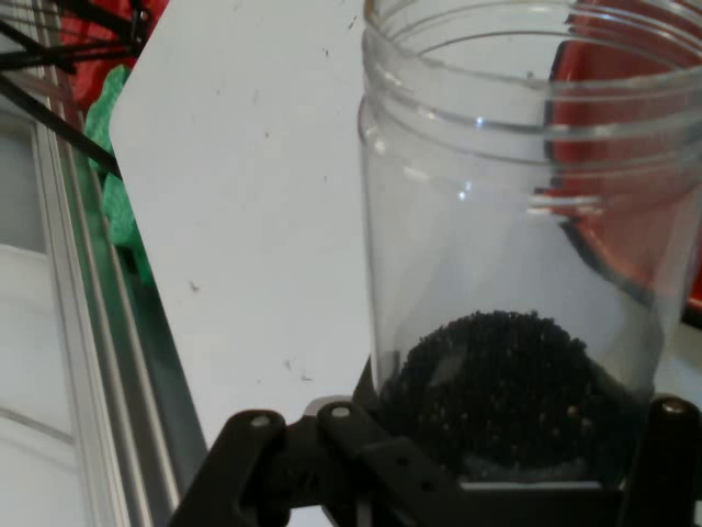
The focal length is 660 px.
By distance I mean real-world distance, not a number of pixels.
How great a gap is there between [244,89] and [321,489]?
1.387ft

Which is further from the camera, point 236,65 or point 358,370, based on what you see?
point 236,65

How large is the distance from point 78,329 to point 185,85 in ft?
0.90

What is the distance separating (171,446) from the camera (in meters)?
0.60

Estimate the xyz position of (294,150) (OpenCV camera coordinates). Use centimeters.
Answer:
(-3.8, -7.4, 43.6)

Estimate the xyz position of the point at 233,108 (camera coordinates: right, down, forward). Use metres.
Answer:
(-0.091, -0.119, 0.511)

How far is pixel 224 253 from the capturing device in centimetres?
47.3

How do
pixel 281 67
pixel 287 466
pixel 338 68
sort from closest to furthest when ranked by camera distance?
pixel 287 466 → pixel 338 68 → pixel 281 67

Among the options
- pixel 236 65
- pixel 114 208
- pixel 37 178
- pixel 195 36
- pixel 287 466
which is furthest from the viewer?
pixel 37 178

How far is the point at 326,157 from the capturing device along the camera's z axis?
408 mm

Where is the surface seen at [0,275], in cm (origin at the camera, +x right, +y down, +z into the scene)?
(-39.3, 1.3, 75.1)

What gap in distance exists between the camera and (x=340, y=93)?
411 mm

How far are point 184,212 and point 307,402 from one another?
22.8 centimetres

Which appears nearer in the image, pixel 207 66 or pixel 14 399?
pixel 207 66

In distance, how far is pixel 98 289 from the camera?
705 mm

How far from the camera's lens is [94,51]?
76.8 cm

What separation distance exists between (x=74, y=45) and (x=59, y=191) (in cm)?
18.4

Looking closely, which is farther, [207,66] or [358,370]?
[207,66]

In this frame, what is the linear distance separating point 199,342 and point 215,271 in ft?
0.17

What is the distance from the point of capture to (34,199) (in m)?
0.88

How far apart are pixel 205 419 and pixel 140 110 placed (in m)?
0.34

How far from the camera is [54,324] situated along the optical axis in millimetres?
738

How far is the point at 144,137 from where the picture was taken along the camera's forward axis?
2.057ft
